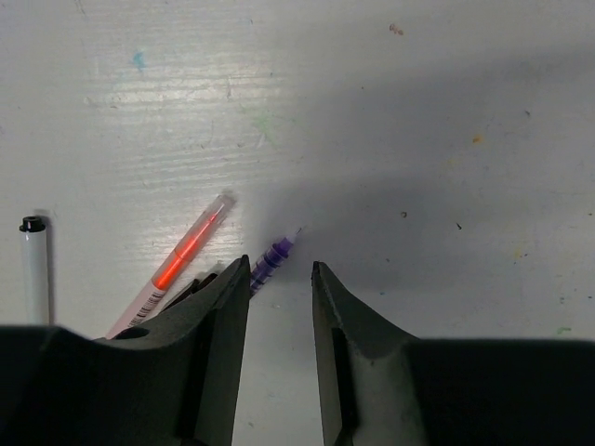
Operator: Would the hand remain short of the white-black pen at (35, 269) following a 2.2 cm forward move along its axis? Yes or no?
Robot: no
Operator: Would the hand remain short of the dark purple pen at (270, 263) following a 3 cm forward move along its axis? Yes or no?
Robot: no
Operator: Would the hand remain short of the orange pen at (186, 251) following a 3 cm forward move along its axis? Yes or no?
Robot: no
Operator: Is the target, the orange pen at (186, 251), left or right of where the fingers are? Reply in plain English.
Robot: Measured against the claw, the orange pen at (186, 251) lies left.
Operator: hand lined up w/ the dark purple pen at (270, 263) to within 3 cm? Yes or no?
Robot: yes
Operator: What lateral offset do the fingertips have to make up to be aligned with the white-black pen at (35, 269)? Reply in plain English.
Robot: The left-right offset of the white-black pen at (35, 269) with respect to the end effector is 12.0 cm left.
